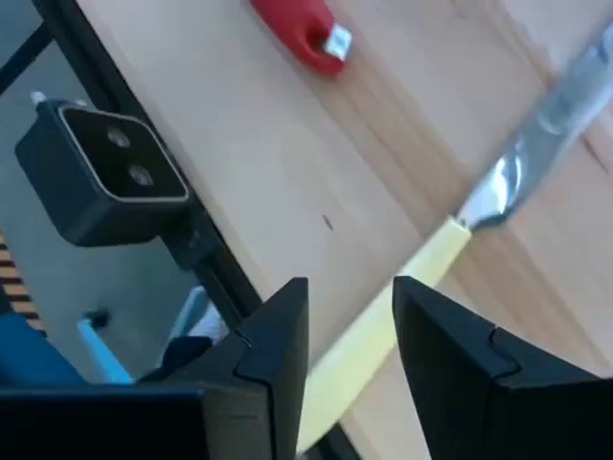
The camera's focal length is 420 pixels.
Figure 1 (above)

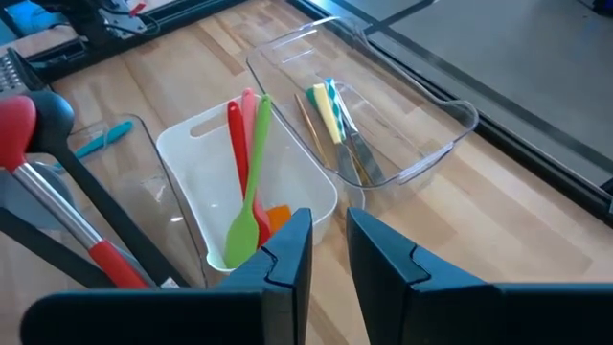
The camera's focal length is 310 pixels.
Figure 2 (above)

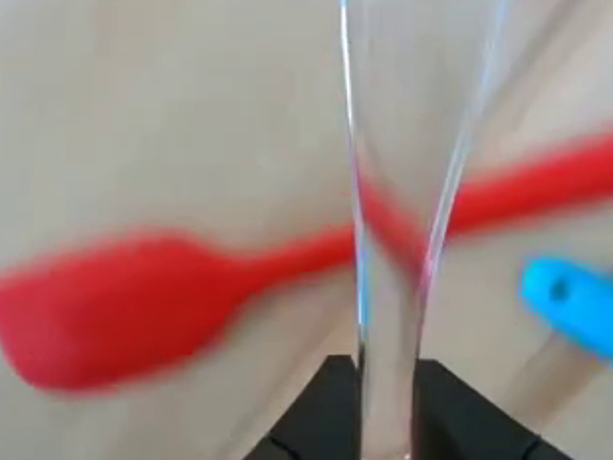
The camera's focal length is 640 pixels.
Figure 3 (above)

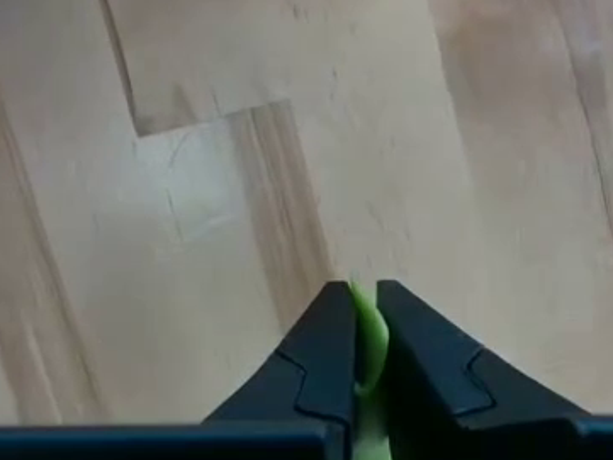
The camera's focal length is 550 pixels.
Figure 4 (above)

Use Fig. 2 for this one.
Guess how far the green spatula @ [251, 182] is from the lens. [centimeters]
Estimated at 35.6 centimeters.

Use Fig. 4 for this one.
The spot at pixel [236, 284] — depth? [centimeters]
Somewhere near 16.2 centimeters.

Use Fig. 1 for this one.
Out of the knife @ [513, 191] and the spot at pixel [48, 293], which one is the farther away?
The spot at pixel [48, 293] is deeper.

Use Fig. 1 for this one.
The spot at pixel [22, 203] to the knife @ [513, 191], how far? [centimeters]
Roughly 157.9 centimeters in a straight line.

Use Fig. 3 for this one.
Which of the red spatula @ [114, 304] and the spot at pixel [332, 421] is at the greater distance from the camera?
It would be the red spatula @ [114, 304].

